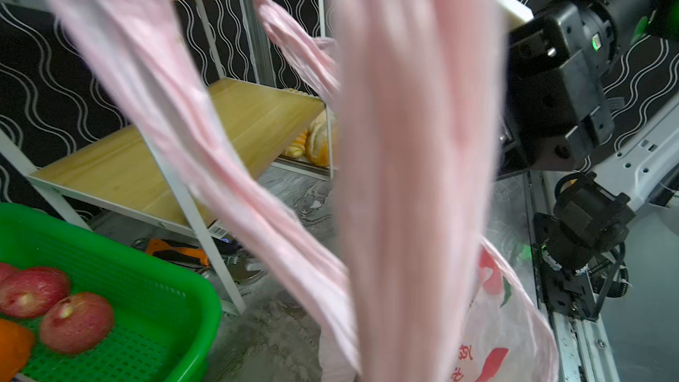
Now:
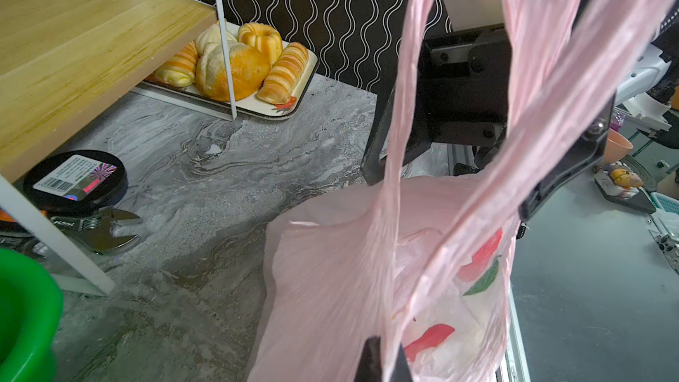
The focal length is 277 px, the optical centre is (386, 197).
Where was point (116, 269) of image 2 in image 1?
[247, 296]
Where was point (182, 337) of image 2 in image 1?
[287, 357]
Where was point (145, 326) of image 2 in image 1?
[263, 344]
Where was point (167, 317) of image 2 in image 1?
[277, 338]
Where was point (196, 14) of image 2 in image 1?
[311, 106]
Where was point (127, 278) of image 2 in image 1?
[253, 304]
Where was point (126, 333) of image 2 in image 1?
[249, 347]
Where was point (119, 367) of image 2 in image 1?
[244, 374]
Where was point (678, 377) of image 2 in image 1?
out of view
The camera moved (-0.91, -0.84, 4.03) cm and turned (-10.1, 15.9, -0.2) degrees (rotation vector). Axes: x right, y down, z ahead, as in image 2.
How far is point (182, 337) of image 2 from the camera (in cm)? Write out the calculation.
Same point in image 1: (287, 357)
Lens distortion: small, but non-square pixels can throw off triangulation
Depth ≈ 27.5 cm
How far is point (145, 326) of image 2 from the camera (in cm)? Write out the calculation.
Same point in image 1: (263, 344)
Lens distortion: small, but non-square pixels can throw off triangulation
Depth ≈ 27.1 cm
